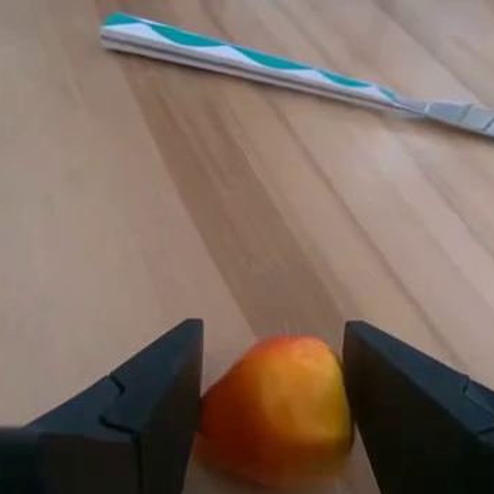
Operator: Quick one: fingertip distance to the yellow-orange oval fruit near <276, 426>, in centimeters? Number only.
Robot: 2.5
